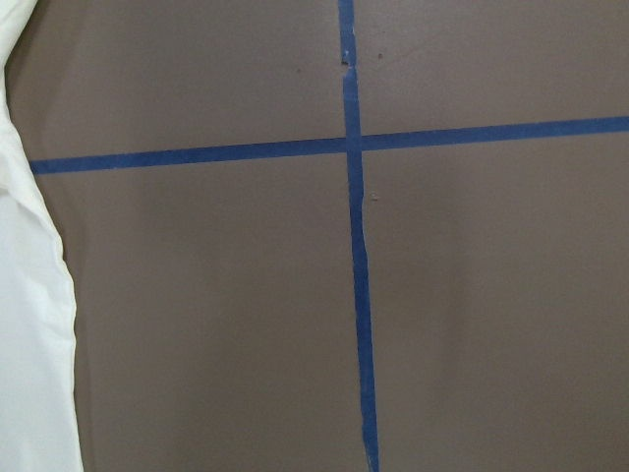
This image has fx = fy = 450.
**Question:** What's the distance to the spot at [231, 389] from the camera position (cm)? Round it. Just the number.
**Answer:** 30

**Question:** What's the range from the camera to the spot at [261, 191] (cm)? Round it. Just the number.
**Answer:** 30

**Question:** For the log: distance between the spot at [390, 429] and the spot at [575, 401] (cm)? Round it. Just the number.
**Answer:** 12

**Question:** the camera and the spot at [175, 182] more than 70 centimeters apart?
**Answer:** No

